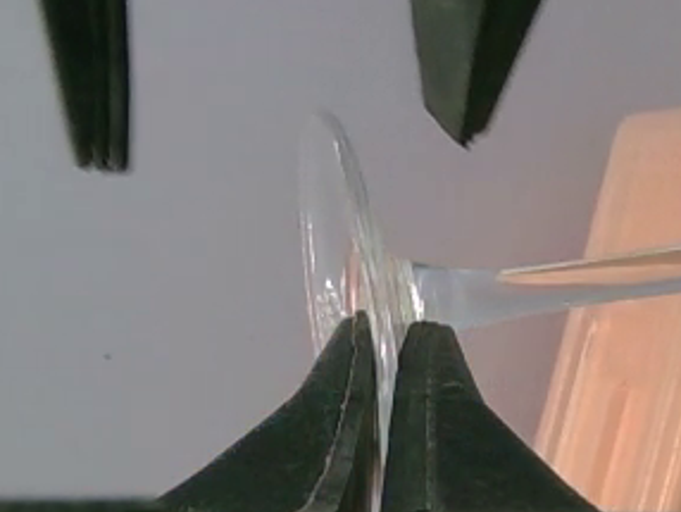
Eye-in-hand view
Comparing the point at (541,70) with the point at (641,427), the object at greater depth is the point at (541,70).
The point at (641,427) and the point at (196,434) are thirty centimetres apart.
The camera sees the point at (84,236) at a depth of sixty-three centimetres.
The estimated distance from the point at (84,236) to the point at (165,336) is eight centimetres.
